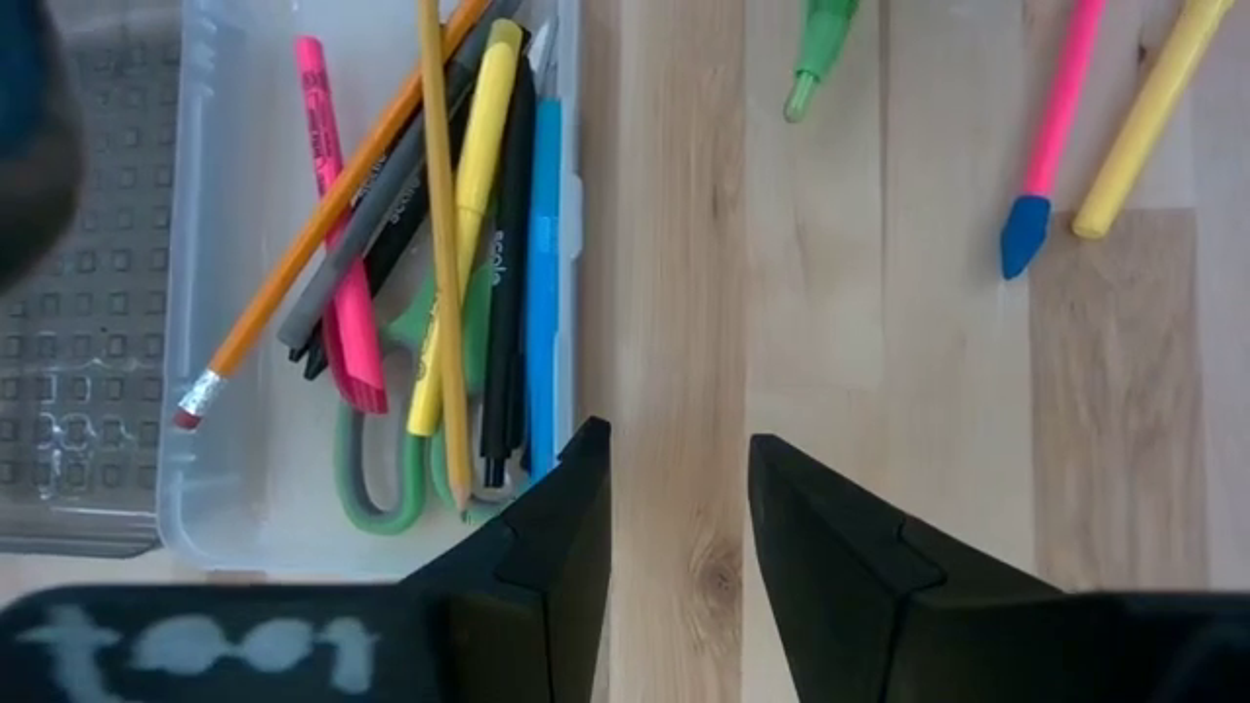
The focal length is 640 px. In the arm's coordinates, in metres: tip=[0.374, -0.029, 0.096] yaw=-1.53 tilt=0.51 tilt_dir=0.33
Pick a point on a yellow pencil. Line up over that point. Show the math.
Yellow pencil: at (1118, 165)
Going straight down, the gripper lands at: (711, 458)
Gap right in the image ≈ 0.126 m
Gap up in the image ≈ 0.088 m
Image right, in the arm's axes = (cos(yaw), sin(yaw)) = (cos(-1.53), sin(-1.53)) = (0.041, -0.999)
Image up, in the arm's axes = (-sin(yaw), cos(yaw)) = (0.999, 0.041)
Move = gap right × image right + gap up × image up = 0.126 × (0.041, -0.999) + 0.088 × (0.999, 0.041) = (0.093, -0.122) m
Target = tip + move = (0.374, -0.029) + (0.093, -0.122) = (0.467, -0.151) m
Length of the move = √(0.093² + (-0.122)²) = 0.153 m
Lined up before moving (within 0.02 m)? 0.153 ≥ 0.02, so no
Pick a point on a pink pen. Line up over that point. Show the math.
Pink pen: at (348, 329)
Going straight down, the gripper lands at: (711, 458)
Gap right in the image ≈ -0.114 m
Gap up in the image ≈ 0.043 m
Image right, in the arm's axes = (cos(yaw), sin(yaw)) = (cos(-1.53), sin(-1.53)) = (0.041, -0.999)
Image up, in the arm's axes = (-sin(yaw), cos(yaw)) = (0.999, 0.041)
Move = gap right × image right + gap up × image up = -0.114 × (0.041, -0.999) + 0.043 × (0.999, 0.041) = (0.038, 0.116) m
Target = tip + move = (0.374, -0.029) + (0.038, 0.116) = (0.412, 0.087) m
Length of the move = √(0.038² + 0.116²) = 0.122 m
Lined up before moving (within 0.02 m)? 0.122 ≥ 0.02, so no
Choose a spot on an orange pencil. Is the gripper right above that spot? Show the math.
Orange pencil: at (245, 332)
Going straight down, the gripper lands at: (711, 458)
Gap right in the image ≈ -0.145 m
Gap up in the image ≈ 0.041 m
Image right, in the arm's axes = (cos(yaw), sin(yaw)) = (cos(-1.53), sin(-1.53)) = (0.041, -0.999)
Image up, in the arm's axes = (-sin(yaw), cos(yaw)) = (0.999, 0.041)
Move = gap right × image right + gap up × image up = -0.145 × (0.041, -0.999) + 0.041 × (0.999, 0.041) = (0.035, 0.147) m
Target = tip + move = (0.374, -0.029) + (0.035, 0.147) = (0.409, 0.118) m
Length of the move = √(0.035² + 0.147²) = 0.151 m
Lined up (within 0.02 m)? 0.151 ≥ 0.02, so no
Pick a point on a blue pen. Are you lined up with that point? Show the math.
Blue pen: at (543, 192)
Going straight down, the gripper lands at: (711, 458)
Gap right in the image ≈ -0.051 m
Gap up in the image ≈ 0.086 m
Image right, in the arm's axes = (cos(yaw), sin(yaw)) = (cos(-1.53), sin(-1.53)) = (0.041, -0.999)
Image up, in the arm's axes = (-sin(yaw), cos(yaw)) = (0.999, 0.041)
Move = gap right × image right + gap up × image up = -0.051 × (0.041, -0.999) + 0.086 × (0.999, 0.041) = (0.084, 0.054) m
Target = tip + move = (0.374, -0.029) + (0.084, 0.054) = (0.458, 0.025) m
Length of the move = √(0.084² + 0.054²) = 0.100 m
Lined up (within 0.02 m)? 0.100 ≥ 0.02, so no
